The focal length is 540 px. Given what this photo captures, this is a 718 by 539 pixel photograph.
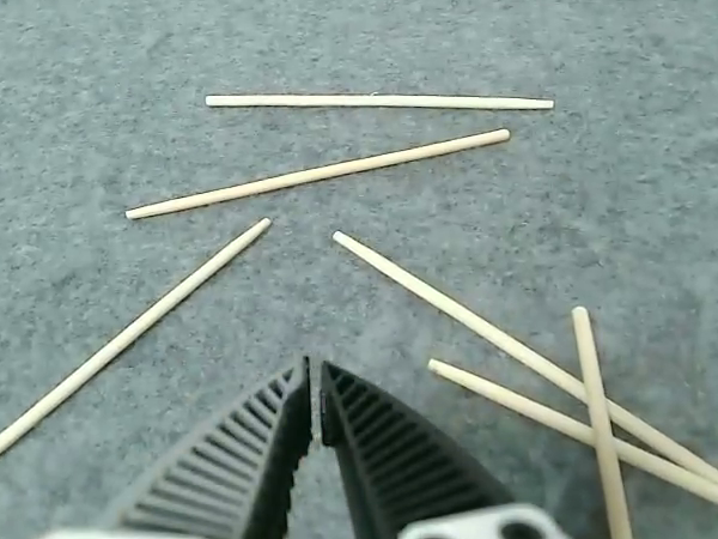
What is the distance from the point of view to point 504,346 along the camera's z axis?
171 millimetres

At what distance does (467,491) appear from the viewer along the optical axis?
0.085 metres

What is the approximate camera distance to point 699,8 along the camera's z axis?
9.82 inches

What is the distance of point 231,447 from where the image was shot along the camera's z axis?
9.6 cm

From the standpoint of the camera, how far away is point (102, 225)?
0.643 feet

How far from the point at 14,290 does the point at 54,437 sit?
0.181 feet

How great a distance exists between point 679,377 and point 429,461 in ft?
0.378

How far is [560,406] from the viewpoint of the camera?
16.3 centimetres

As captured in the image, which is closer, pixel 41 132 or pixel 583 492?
pixel 583 492

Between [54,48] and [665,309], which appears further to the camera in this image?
[54,48]

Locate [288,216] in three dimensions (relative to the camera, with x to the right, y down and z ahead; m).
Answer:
(-0.025, -0.019, 0.195)

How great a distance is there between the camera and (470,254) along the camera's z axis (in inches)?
7.39

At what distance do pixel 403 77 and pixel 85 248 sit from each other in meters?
0.142

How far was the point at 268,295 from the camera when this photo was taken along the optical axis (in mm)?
181

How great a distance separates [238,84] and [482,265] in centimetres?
12.9

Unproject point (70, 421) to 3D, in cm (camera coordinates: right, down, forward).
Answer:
(-8.7, 4.5, 16.3)

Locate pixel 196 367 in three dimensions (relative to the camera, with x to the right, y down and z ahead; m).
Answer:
(-0.051, 0.031, 0.170)

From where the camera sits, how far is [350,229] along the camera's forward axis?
19.2cm

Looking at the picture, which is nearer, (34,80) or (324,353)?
(324,353)

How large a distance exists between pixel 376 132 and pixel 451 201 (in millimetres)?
43

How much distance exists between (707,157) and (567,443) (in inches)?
5.00
